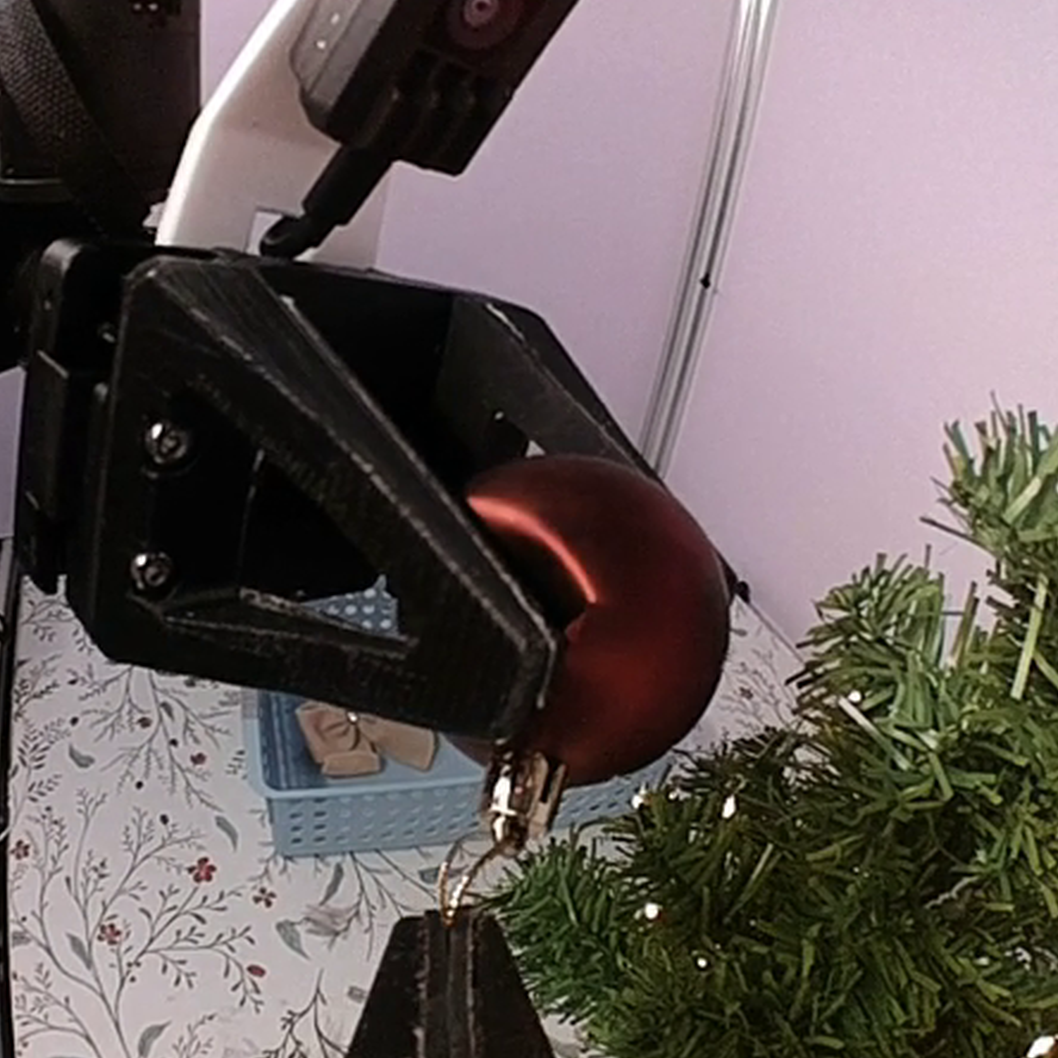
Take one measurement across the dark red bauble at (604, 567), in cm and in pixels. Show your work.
Real size ≈ 4.1 cm
Edges: (575, 456), (655, 758)
Size in pixels = sqrt((655 - 575)^2 + (758 - 456)^2) = 312 px
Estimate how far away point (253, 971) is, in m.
0.434
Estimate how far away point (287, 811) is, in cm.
47.0
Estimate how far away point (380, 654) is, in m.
0.099
